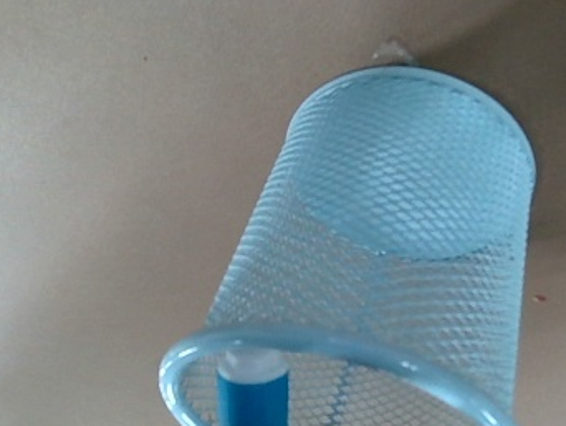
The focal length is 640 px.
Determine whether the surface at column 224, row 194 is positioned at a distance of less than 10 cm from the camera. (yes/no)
no
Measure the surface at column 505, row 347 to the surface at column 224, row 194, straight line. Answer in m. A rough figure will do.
0.14 m
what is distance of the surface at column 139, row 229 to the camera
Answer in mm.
285 mm
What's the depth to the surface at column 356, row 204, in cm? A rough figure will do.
15 cm
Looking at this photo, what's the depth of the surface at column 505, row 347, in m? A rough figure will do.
0.14 m
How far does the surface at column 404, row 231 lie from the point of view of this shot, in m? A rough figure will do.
0.14 m
